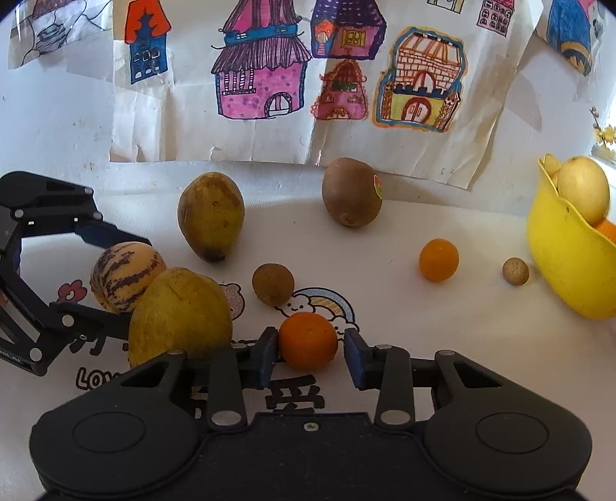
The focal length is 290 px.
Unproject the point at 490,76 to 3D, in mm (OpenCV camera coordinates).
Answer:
(171, -182, 190)

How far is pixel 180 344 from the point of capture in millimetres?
116

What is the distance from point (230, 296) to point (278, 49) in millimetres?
194

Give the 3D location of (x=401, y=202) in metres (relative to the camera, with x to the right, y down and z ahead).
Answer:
(0.098, -0.070, 0.296)

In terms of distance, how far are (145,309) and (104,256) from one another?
53 mm

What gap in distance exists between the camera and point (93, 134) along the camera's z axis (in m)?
0.202

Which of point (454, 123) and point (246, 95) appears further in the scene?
point (454, 123)

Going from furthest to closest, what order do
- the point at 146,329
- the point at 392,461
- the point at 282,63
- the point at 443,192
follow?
the point at 443,192
the point at 282,63
the point at 146,329
the point at 392,461

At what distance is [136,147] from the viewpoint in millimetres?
204

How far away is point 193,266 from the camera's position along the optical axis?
0.204 meters

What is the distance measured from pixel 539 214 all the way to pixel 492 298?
0.372ft

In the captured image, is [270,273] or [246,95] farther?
[246,95]

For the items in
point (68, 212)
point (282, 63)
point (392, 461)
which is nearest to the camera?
point (392, 461)

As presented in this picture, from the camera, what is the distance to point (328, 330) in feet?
0.458

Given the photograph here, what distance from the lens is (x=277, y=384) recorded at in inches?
6.07

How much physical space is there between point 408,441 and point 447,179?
11.74 inches

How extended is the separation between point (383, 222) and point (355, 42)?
167mm

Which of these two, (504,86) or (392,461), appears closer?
(392,461)

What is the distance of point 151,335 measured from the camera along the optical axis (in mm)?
113

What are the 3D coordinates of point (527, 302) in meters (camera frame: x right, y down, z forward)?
(0.207, 0.034, 0.218)

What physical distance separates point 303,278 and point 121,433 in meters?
0.173

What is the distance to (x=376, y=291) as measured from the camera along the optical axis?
21.0cm

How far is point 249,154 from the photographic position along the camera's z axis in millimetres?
240
